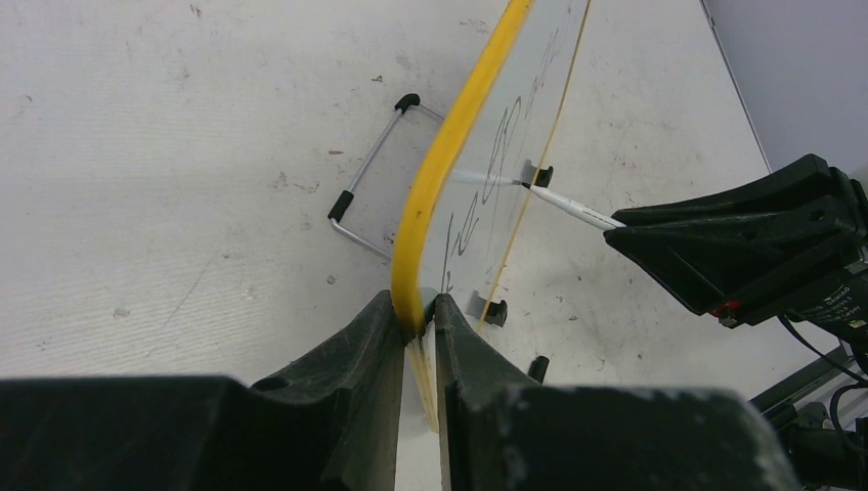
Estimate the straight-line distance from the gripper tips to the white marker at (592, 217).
Looks like 8.0 in.
